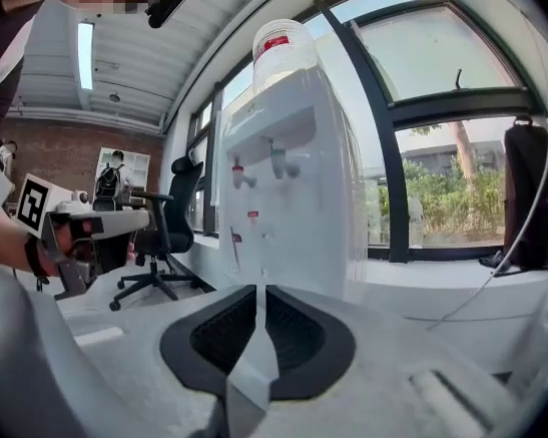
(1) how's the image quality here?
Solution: it's a bit soft, with strong fisheye distortion and bright daylight coming through the windows.
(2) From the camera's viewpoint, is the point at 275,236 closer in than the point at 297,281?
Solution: no
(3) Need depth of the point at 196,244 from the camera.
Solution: approximately 45.6 in
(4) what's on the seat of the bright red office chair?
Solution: the office chair is black, not red
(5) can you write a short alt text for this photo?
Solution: a wide-angle view of a white water cooler by large windows in a room with a brick wall and an office chair.
